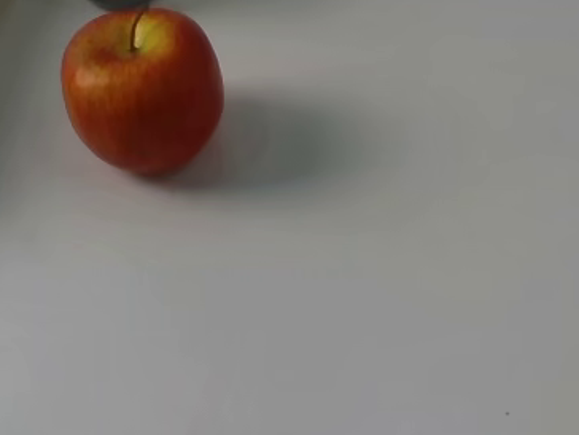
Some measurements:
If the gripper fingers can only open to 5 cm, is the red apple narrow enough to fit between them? no
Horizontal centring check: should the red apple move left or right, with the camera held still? right
